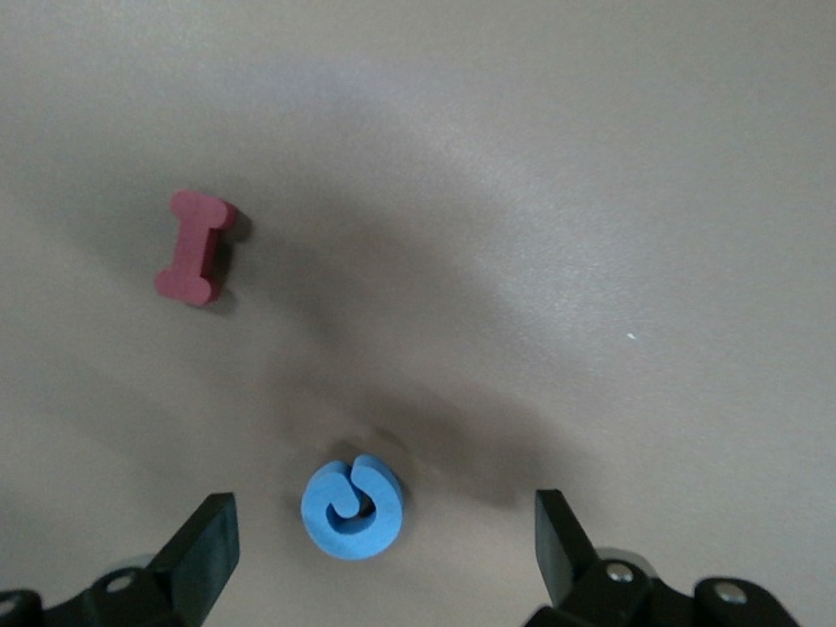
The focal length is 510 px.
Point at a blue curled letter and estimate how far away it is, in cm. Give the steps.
Position in the image: (346, 534)
Endpoints: (342, 462), (364, 559)
Apparent size = √((364 − 342)² + (559 − 462)²) = 99 px
Real size ≈ 3.0 cm
Depth = focal length × real size ÷ apparent size = 510 × 3.0 ÷ 99 = 15.5 cm
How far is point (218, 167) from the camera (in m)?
0.147
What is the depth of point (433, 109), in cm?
14.5
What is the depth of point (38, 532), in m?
0.163
